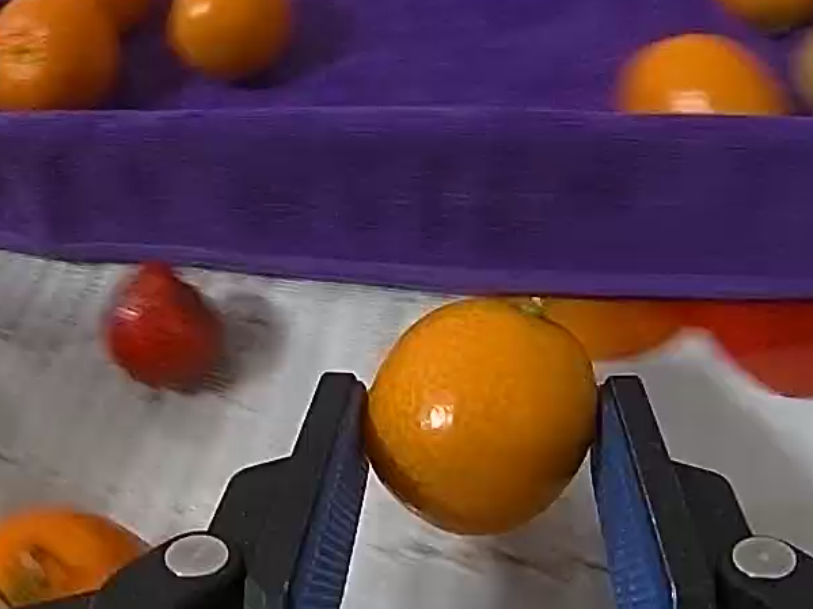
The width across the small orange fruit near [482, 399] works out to 3cm.
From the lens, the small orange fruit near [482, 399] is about 11cm away.
